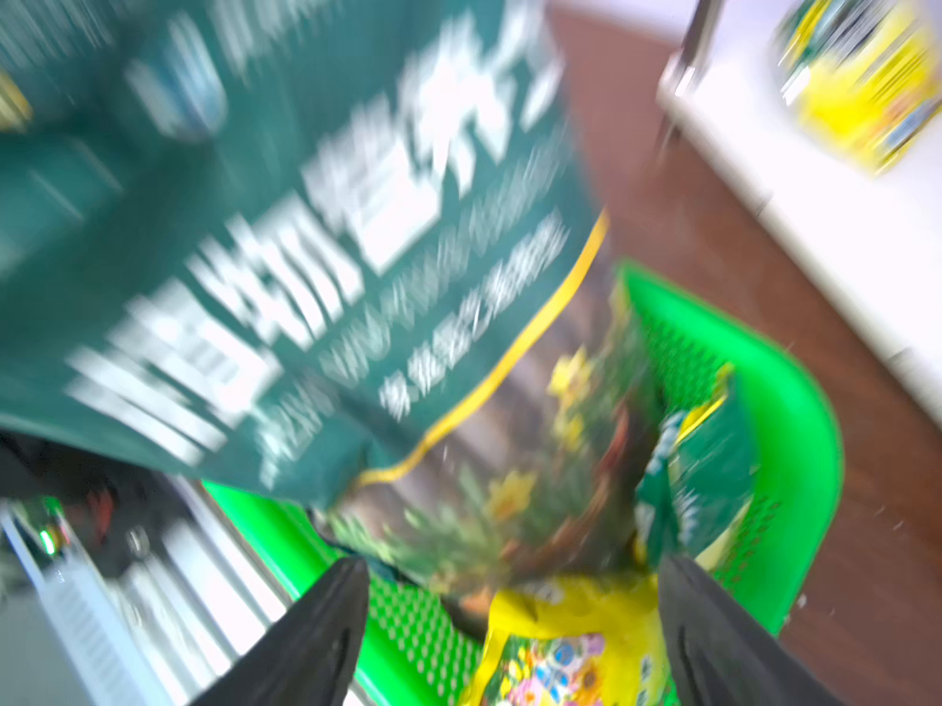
| the green basket near <417, 663> relative to gripper | 3.8 centimeters left / 13.6 centimeters down / 5.3 centimeters forward |
